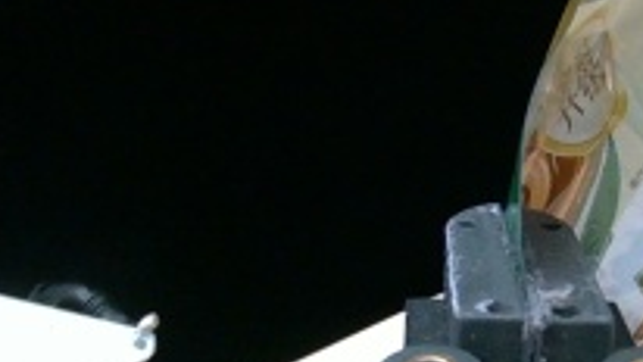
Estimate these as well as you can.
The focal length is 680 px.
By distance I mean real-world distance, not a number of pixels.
Operator: From the spot at pixel (179, 151), how far is the spot at pixel (76, 82)?
Robot: 150 millimeters.
Operator: Work out how far the spot at pixel (298, 48) is from the camera's viewpoint.
Robot: 957 millimeters.
Operator: Say how far the spot at pixel (63, 229) is from the spot at pixel (504, 67).
Robot: 667 millimeters.
Operator: The spot at pixel (179, 151) is how far from the camera?
Robot: 972 millimeters.
Operator: Check whether the distance from the camera to the spot at pixel (107, 269) exceeds 600 millimeters.
Robot: Yes.
Operator: Depth of the spot at pixel (76, 82) from the viewer?
Robot: 925 millimeters.
